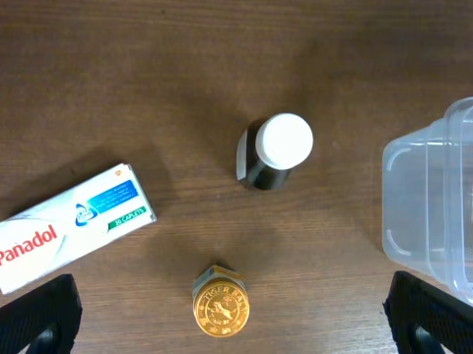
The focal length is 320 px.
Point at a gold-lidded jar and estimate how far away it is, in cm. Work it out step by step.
Pixel: (222, 301)
Edge pixels: (192, 301), (248, 301)
Span in the image = 248 - 192 = 56 px
Actual span ~ 4.0 cm
Depth = focal length * actual span / span in the image = 320 * 4.0 / 56 = 22.9 cm
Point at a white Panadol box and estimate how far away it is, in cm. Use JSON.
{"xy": [63, 239], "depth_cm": 23.7}
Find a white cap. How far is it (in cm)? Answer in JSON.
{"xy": [277, 148], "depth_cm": 17.8}
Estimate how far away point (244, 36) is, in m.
0.297
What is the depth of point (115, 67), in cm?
28.2
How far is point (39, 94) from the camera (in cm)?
27.3
